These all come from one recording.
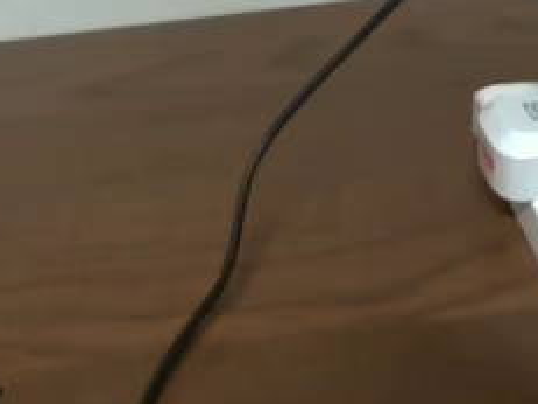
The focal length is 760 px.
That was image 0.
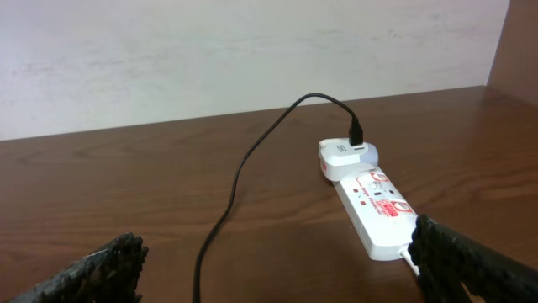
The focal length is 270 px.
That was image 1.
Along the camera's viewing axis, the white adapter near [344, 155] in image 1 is 334 mm out.
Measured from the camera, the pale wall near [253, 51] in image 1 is 554 mm away.
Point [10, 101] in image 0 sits 532 mm from the camera.
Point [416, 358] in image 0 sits 307 mm from the camera.
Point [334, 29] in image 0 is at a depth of 561 mm.
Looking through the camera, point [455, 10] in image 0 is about 562 mm away.
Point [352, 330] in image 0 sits 323 mm from the camera.
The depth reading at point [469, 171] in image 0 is 399 mm.
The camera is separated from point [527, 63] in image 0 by 480 mm.
